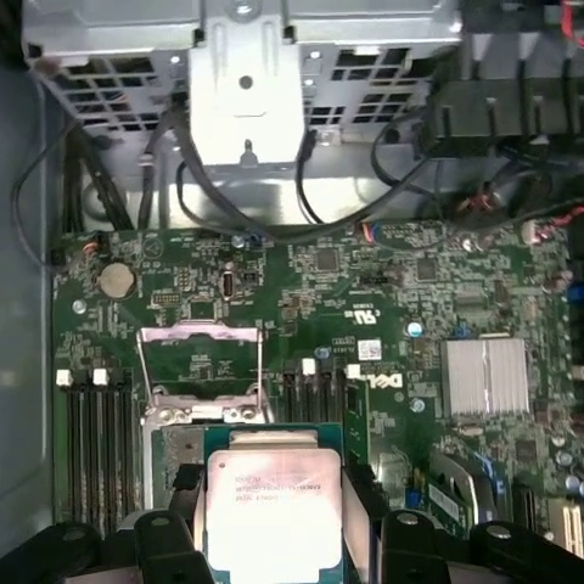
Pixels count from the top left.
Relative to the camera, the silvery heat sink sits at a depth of 27 centimetres.
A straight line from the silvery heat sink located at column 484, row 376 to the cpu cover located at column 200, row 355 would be 16 centimetres long.
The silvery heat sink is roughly 4 centimetres across.
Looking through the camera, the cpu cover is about 28 centimetres away.
